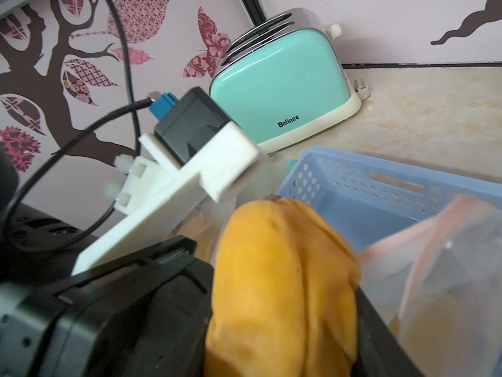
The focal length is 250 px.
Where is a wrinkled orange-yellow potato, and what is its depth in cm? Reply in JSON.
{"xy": [285, 276], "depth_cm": 6.8}
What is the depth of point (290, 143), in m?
0.500
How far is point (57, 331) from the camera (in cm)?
7.6
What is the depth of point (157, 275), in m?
0.110
